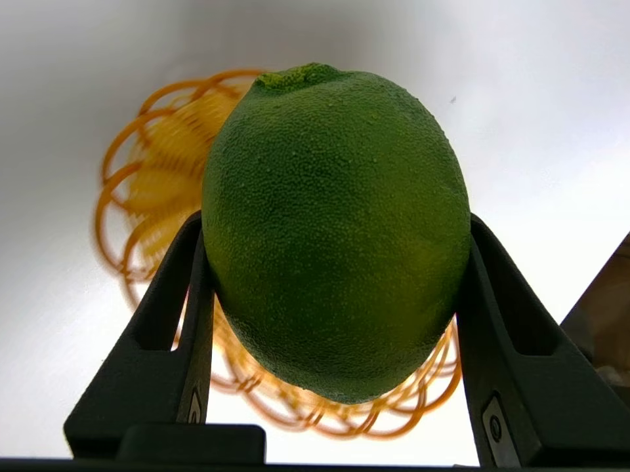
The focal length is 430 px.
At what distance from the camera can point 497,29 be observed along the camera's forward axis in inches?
8.93

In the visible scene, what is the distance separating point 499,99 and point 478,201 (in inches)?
2.25

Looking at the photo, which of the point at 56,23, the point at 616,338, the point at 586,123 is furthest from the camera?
the point at 616,338

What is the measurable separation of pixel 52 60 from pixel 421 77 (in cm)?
17.7

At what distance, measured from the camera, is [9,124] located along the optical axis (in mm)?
183

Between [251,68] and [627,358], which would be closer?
[251,68]

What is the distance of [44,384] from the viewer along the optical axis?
21.4cm

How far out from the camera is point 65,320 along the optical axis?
0.686ft

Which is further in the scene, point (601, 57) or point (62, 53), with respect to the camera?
point (601, 57)

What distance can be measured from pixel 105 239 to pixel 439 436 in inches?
9.61

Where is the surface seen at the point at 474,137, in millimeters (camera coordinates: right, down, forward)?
(88, -55, 241)

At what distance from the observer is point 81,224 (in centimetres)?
20.0

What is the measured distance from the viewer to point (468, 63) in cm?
22.8

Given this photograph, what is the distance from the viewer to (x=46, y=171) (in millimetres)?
191

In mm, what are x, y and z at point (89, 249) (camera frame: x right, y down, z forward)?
(-112, 7, 204)

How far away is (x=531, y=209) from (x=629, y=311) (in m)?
1.068

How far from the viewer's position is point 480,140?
24.3 cm

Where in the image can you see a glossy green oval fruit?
[335,229]
